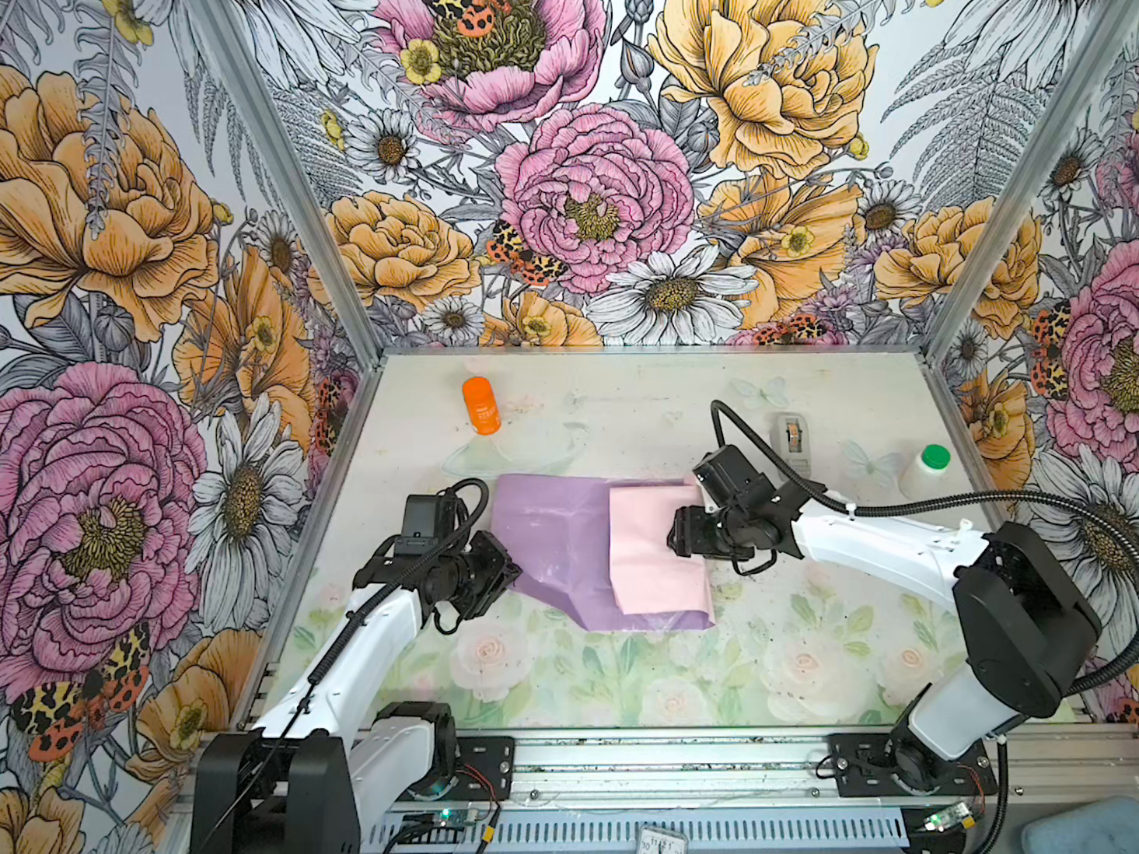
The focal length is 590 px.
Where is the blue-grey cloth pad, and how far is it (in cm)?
(1115, 824), 68.6 cm
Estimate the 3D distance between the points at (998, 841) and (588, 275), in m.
1.025
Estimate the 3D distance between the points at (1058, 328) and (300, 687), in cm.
110.3
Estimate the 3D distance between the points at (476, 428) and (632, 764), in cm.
60.9
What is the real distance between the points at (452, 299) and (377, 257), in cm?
15.7
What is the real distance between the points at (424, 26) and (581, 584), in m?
0.839
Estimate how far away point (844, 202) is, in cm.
103.4
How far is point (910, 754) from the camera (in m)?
0.657
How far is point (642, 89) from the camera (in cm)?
89.8
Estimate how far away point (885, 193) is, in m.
1.025
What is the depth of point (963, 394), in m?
1.200
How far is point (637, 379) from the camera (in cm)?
120.8
